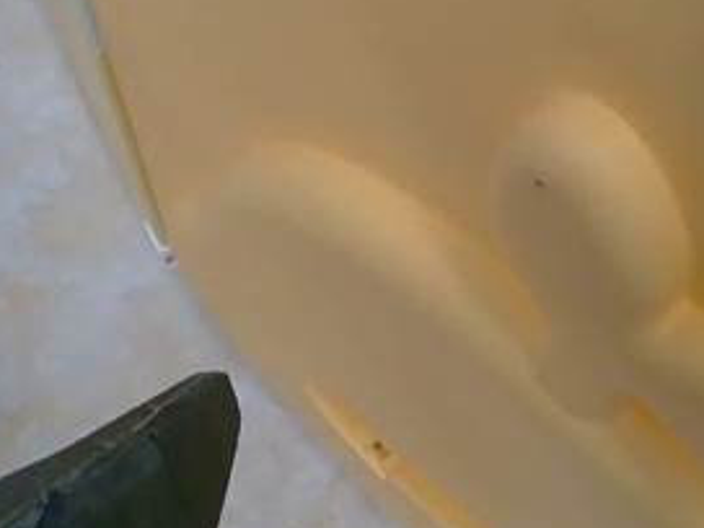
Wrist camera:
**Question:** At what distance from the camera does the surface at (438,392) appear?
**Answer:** The surface at (438,392) is at a depth of 262 millimetres.

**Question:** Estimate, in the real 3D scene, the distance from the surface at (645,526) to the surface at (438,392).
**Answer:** The distance from the surface at (645,526) to the surface at (438,392) is 70 millimetres.

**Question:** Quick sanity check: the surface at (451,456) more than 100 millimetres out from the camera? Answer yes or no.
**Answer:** yes

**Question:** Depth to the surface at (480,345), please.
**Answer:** The surface at (480,345) appears at a camera distance of 220 millimetres.

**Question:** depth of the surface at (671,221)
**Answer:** The camera's distance to the surface at (671,221) comes out to 145 millimetres.

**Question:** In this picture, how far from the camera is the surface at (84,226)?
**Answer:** From the viewpoint of this photo, the surface at (84,226) is 480 millimetres away.

